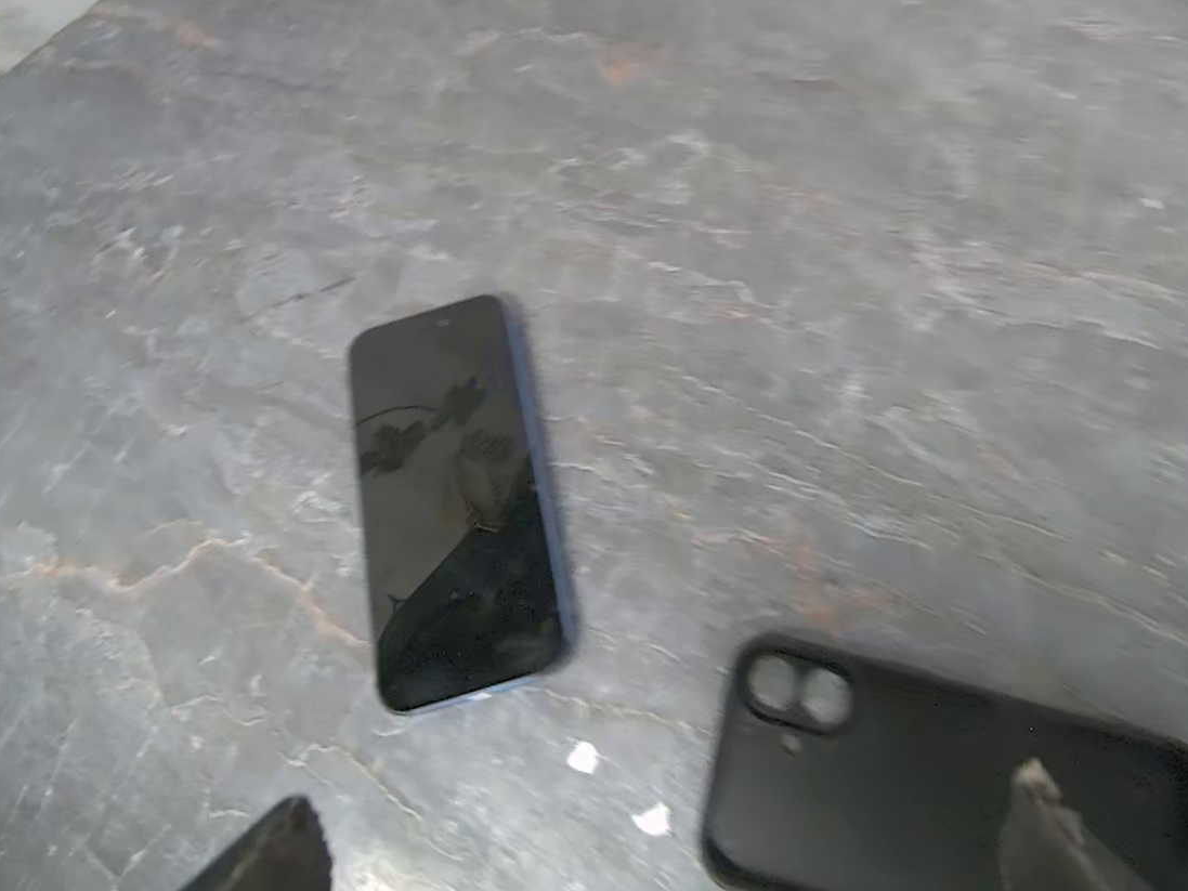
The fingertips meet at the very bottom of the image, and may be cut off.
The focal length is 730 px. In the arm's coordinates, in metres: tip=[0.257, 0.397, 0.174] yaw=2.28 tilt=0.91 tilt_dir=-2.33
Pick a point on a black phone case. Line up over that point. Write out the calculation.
Black phone case: at (941, 801)
Spot straight below the gripper: (710, 808)
Offset right in the picture ≈ 0.074 m
Offset up in the picture ≈ 0.001 m
Picture right, in the arm's axes = (cos(yaw), sin(yaw)) = (cos(2.28), sin(2.28)) = (-0.651, 0.759)
Picture up, in the arm's axes = (-sin(yaw), cos(yaw)) = (-0.759, -0.651)
Move = offset right × picture right + offset up × picture up = 0.074 × (-0.651, 0.759) + 0.001 × (-0.759, -0.651) = (-0.049, 0.056) m
Target = tip + move = (0.257, 0.397) + (-0.049, 0.056) = (0.208, 0.453) m
Distance to move = √((-0.049)² + 0.056²) = 0.074 m
Lined up to begin with (within 0.02 m)? 0.074 ≥ 0.02, so no
